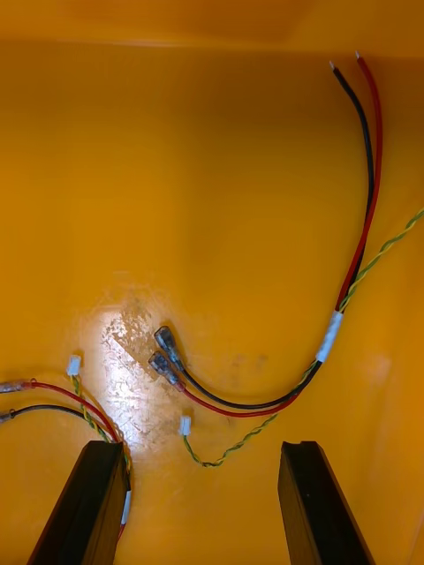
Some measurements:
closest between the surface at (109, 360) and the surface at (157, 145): the surface at (157, 145)
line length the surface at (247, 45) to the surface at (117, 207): 79 mm
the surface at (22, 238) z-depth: 153 mm
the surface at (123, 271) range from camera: 155 mm
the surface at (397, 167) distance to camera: 138 mm
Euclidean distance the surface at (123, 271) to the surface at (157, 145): 55 mm
